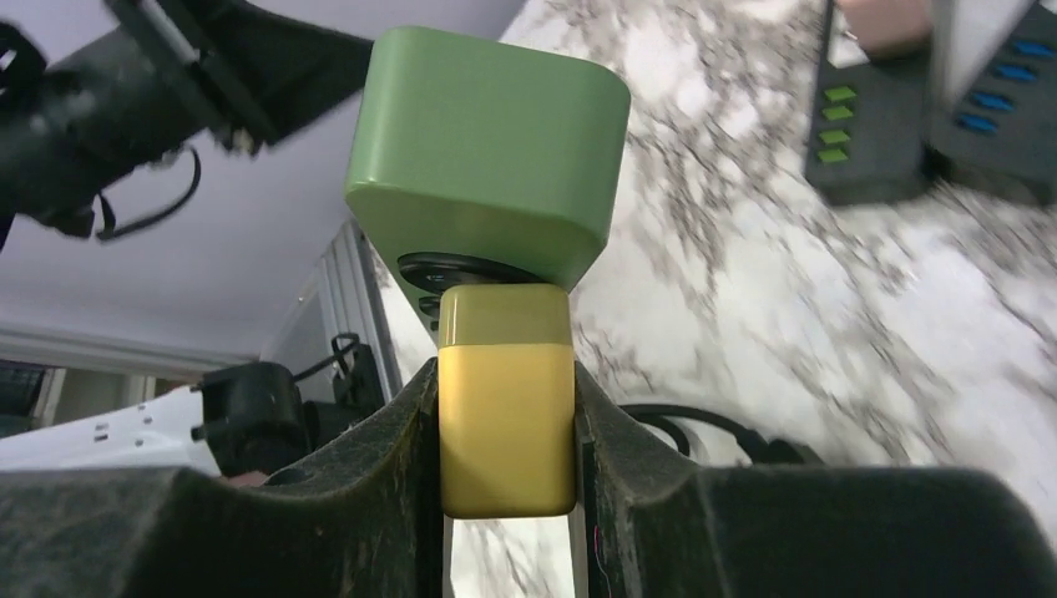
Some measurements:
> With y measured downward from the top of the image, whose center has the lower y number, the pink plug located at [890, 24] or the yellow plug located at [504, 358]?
the pink plug
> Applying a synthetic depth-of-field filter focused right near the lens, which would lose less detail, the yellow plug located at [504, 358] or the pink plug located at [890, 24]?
the yellow plug
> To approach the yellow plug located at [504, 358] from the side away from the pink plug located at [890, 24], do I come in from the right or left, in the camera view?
left
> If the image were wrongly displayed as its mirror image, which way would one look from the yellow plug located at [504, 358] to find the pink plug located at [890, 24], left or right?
left
